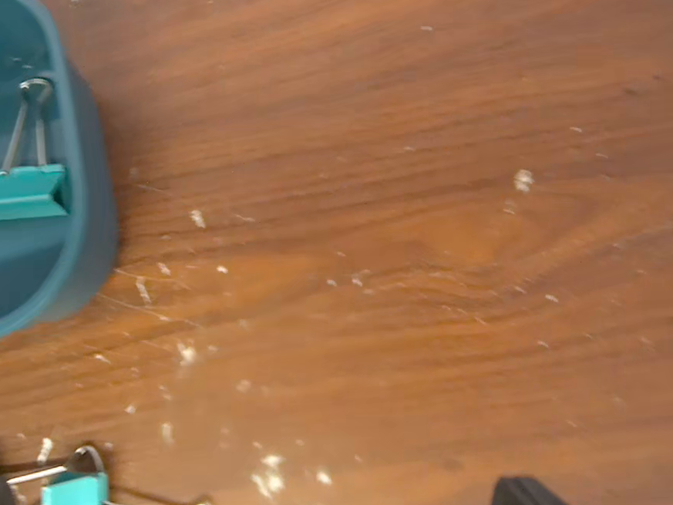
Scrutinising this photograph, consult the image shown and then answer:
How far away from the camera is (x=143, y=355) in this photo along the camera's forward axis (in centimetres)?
26.3

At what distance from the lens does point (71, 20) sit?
29.6 cm

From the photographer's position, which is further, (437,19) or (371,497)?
(437,19)

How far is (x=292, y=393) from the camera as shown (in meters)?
0.265

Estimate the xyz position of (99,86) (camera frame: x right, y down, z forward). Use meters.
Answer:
(-0.144, -0.094, 0.288)

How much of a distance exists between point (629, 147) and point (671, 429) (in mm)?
123

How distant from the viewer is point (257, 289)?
0.891 ft

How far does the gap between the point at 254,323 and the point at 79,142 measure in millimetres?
121

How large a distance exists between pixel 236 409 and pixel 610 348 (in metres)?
0.175

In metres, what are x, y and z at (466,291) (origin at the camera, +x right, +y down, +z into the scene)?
(0.059, 0.017, 0.278)

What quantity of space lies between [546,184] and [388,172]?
75mm

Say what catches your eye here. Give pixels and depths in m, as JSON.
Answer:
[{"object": "binder clips", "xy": [18, 196], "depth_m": 0.254}]

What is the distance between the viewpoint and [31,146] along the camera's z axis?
0.277 meters

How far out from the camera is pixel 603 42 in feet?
1.004

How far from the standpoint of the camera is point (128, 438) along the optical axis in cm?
25.6

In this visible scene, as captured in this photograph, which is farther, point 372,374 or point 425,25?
point 425,25

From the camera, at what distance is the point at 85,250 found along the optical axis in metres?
0.215
